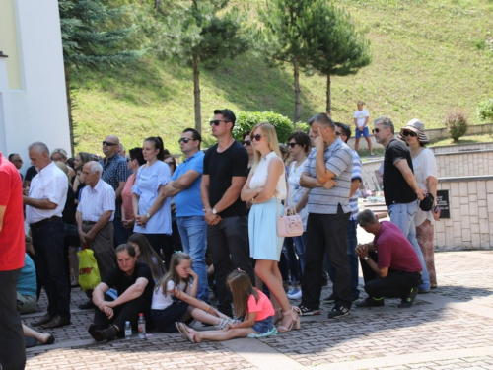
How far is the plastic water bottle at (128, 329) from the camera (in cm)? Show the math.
Opposite edges: (128, 320), (128, 339)
Actual size ≈ 18.5 cm
Size in pixels = 339 - 320 = 19 px
Focal length ≈ 710 px
Distance from the camera = focal length · actual size / size in pixels = 710 · 18.5 / 19 = 691.3 cm
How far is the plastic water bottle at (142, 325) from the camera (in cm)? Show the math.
Opposite edges: (140, 312), (142, 339)
Actual size ≈ 26.2 cm
Size in pixels = √((142 - 140)² + (339 - 312)²) = 27 px
Distance from the camera = focal length · actual size / size in pixels = 710 · 26.2 / 27 = 689.0 cm
